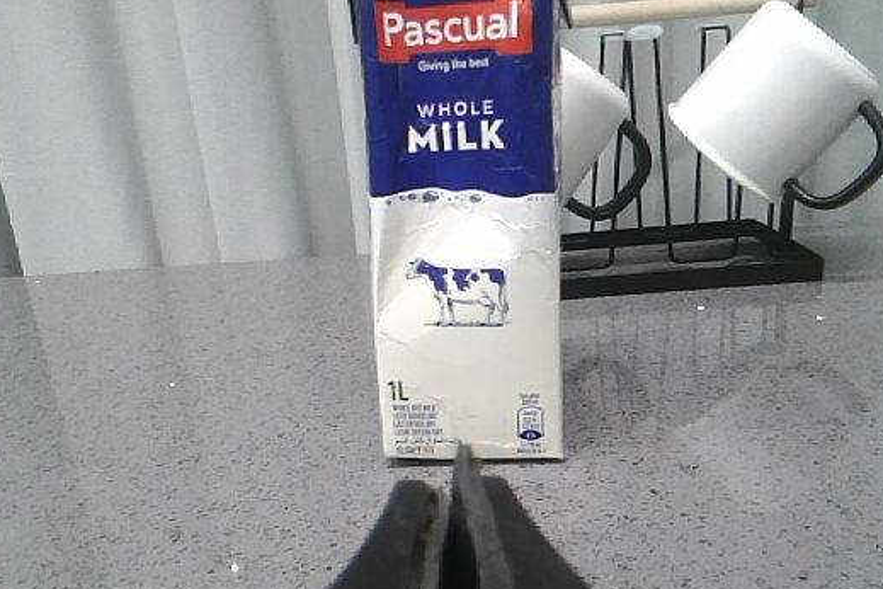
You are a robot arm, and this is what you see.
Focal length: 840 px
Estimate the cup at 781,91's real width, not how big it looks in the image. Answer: 11.9cm
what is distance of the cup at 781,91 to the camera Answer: 48.6cm
